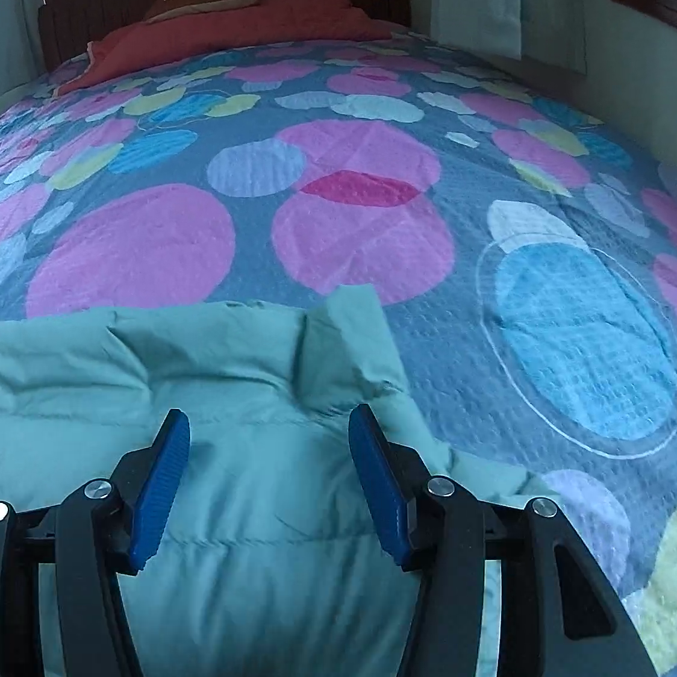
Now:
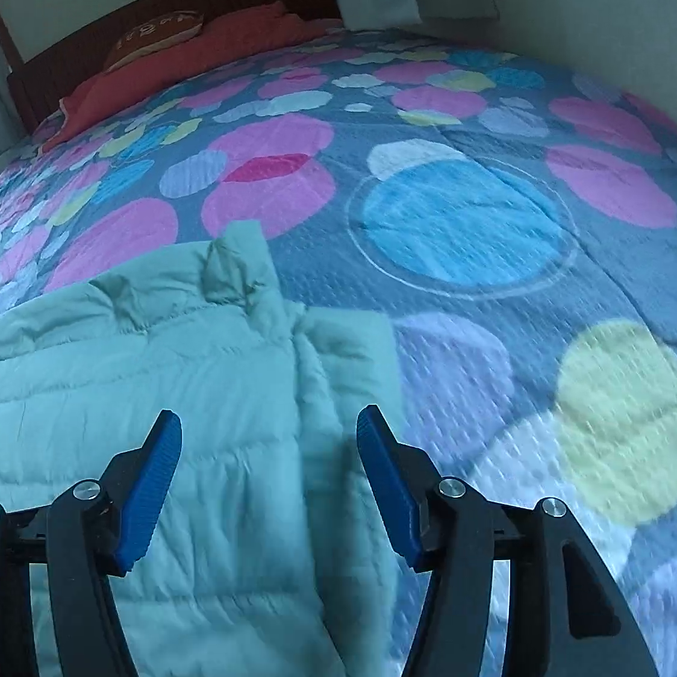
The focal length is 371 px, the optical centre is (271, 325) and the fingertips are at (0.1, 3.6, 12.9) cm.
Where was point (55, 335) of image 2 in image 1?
[50, 401]
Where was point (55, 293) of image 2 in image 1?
[51, 323]
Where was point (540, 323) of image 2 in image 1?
[654, 492]
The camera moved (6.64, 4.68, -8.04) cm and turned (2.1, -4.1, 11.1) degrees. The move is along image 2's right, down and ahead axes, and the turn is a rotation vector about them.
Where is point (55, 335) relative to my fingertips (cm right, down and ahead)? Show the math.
In image 1: (50, 401)
Lens distortion: too large to triangulate
Depth ≈ 21.3 cm
Right of the camera ≈ -14.1 cm
Down from the camera ≈ 0.7 cm
Offset = (right, down, depth) - fingertips = (-14.1, 0.7, 21.3) - (0.1, 3.6, 12.9) = (-14.2, -2.9, 8.4) cm
Between the fingers? no
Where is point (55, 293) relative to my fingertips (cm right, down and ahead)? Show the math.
In image 1: (51, 323)
Lens distortion: too large to triangulate
Depth ≈ 22.9 cm
Right of the camera ≈ -15.3 cm
Down from the camera ≈ -2.3 cm
Offset = (right, down, depth) - fingertips = (-15.3, -2.3, 22.9) - (0.1, 3.6, 12.9) = (-15.4, -5.9, 10.0) cm
Between the fingers? no
